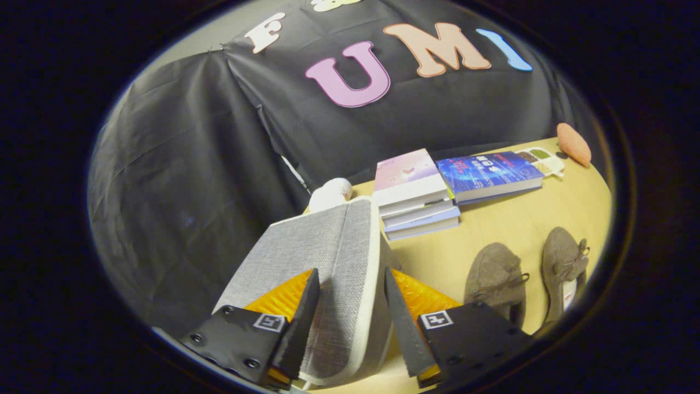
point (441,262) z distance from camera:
29 centimetres
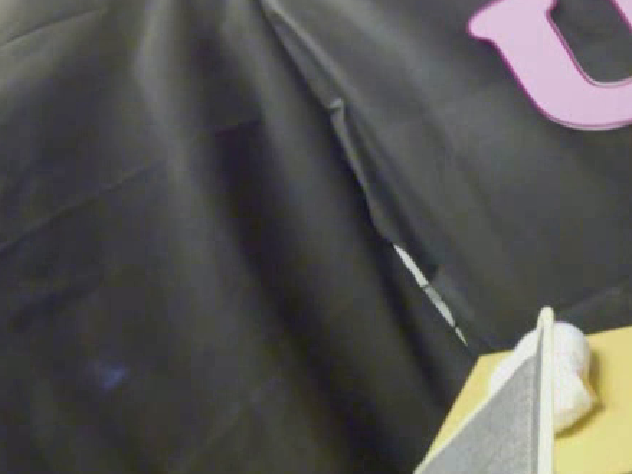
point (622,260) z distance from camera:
66 centimetres
